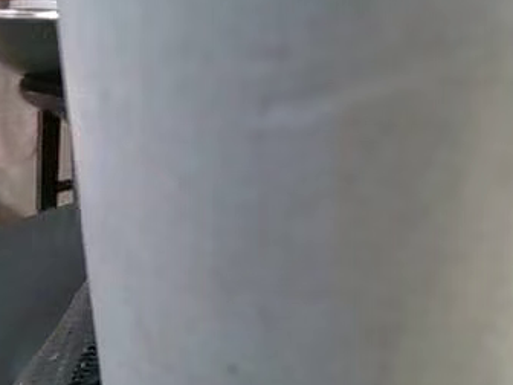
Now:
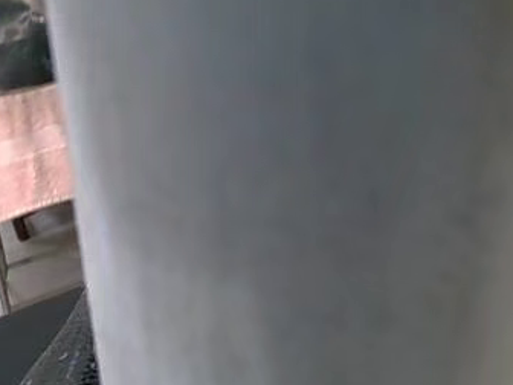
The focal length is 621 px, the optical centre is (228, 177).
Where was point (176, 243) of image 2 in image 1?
out of view
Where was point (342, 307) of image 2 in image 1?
out of view
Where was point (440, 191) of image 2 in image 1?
out of view
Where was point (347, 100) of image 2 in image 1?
out of view
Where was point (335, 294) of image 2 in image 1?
out of view
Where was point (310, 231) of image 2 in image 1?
out of view
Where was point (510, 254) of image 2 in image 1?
out of view
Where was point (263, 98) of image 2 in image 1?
out of view
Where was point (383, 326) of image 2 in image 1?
out of view
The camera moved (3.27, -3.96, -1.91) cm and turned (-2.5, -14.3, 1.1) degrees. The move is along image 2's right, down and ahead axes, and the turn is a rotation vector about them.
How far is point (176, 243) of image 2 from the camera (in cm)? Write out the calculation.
Same point in image 1: out of view, so can't triangulate
Estimated depth ≈ 5.2 cm
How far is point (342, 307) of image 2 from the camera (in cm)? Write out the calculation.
Same point in image 1: out of view, so can't triangulate
Estimated depth ≈ 5.0 cm
